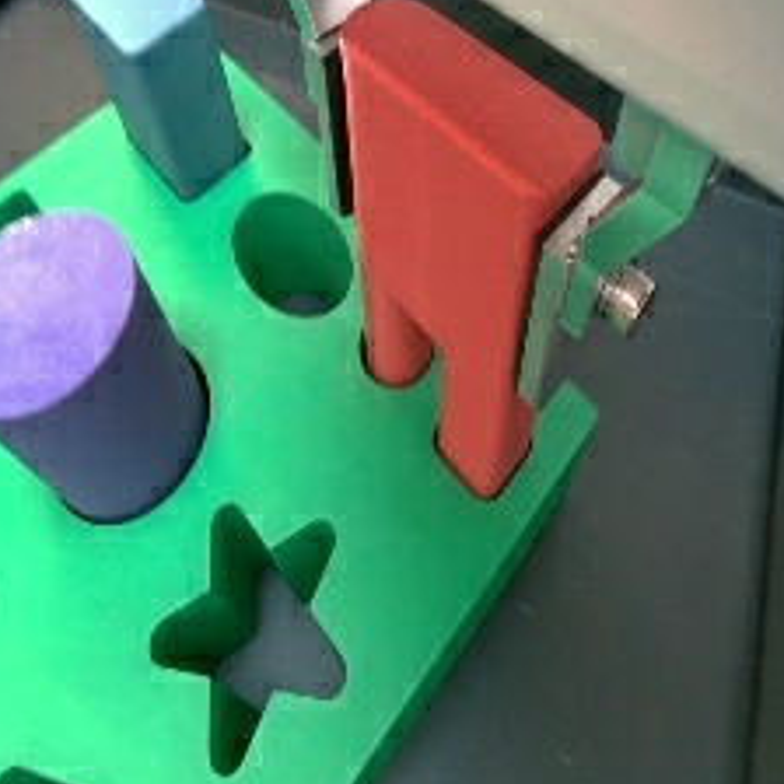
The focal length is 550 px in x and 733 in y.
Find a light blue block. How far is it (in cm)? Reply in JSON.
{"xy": [148, 29], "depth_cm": 18.7}
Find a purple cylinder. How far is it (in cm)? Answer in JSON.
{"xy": [85, 383], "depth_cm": 13.3}
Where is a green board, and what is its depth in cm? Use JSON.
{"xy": [106, 645], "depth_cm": 15.6}
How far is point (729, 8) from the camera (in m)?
0.062
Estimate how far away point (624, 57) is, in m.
0.073
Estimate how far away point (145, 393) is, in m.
0.149
